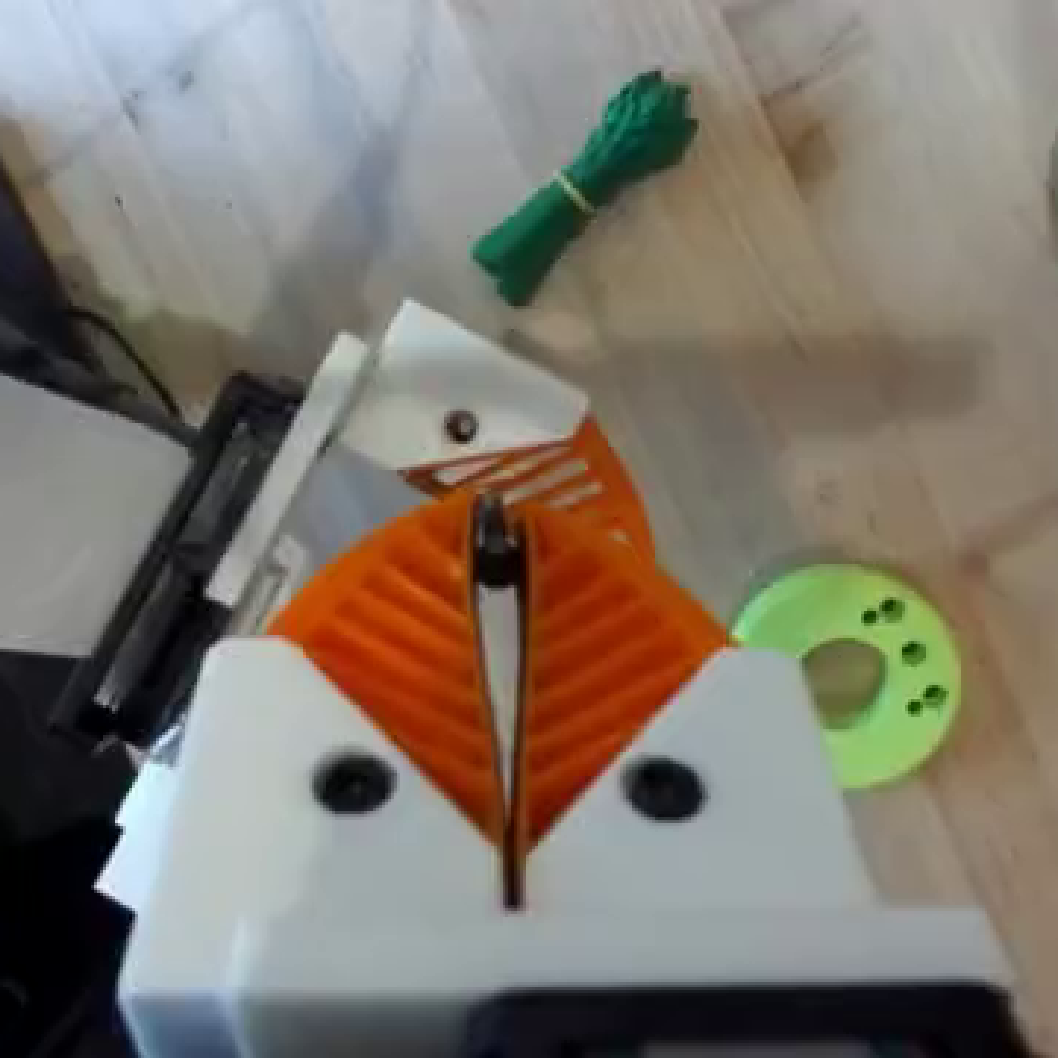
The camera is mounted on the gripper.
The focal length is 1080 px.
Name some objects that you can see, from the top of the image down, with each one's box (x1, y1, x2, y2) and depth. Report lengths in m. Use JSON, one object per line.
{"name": "green yarn bundle", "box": [473, 71, 697, 306], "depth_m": 0.390}
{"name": "yellow-green object", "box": [732, 564, 964, 788], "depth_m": 0.416}

